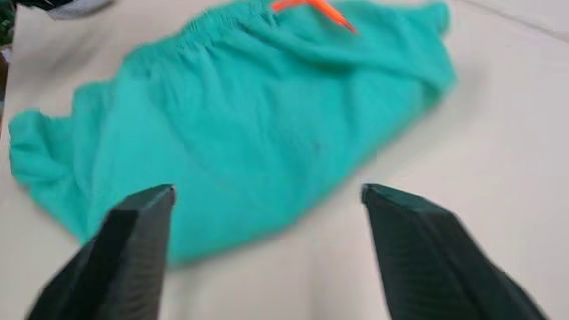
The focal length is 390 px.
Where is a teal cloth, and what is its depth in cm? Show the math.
Pixel: (251, 109)
Edges: (58, 218), (447, 12)
Size in the image = sqrt((447 - 58)^2 + (218 - 12)^2) = 440 px
True size: about 26.8 cm
Distance from the camera = focal length * true size / size in the image = 390 * 26.8 / 440 = 23.8 cm
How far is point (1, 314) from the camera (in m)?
0.192
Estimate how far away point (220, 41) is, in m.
0.280
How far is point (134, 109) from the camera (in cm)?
24.7
